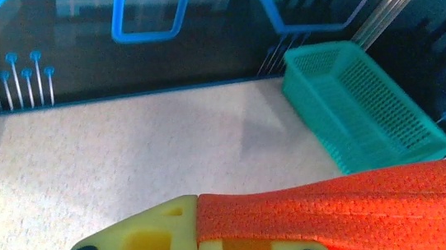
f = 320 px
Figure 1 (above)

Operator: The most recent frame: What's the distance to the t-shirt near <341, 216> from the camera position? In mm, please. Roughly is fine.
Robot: about 77 millimeters
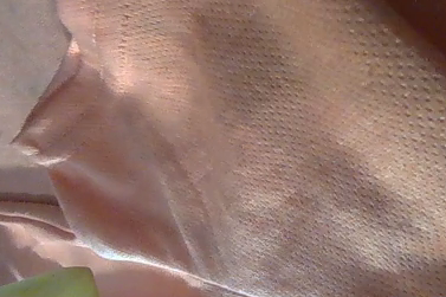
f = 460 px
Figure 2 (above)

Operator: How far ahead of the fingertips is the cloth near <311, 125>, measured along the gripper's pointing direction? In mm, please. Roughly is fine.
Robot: about 19 millimeters
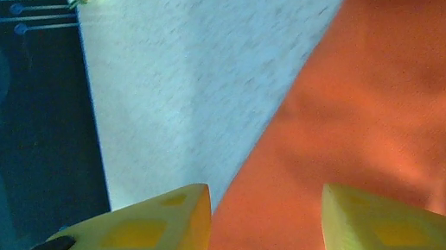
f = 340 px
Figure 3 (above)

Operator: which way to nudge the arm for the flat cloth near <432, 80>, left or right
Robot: right
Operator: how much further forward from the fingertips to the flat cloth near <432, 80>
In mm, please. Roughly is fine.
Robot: about 48 millimeters
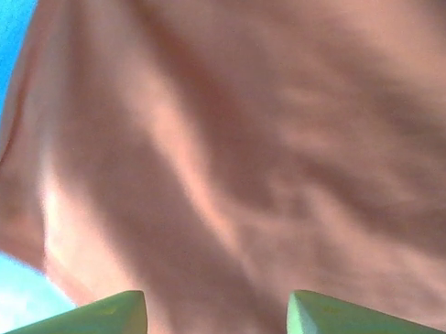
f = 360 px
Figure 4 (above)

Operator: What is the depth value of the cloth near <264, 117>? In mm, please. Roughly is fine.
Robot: about 197 millimeters
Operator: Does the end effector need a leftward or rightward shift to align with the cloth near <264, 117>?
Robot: right
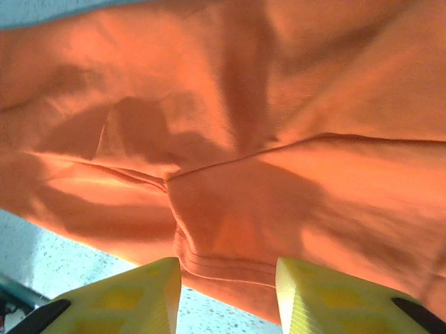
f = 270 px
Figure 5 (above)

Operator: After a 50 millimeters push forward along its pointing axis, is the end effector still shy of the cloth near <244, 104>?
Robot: yep
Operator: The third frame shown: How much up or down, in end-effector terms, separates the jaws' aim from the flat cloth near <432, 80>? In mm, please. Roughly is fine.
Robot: up 13 millimeters
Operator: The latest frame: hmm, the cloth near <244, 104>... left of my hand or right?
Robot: right
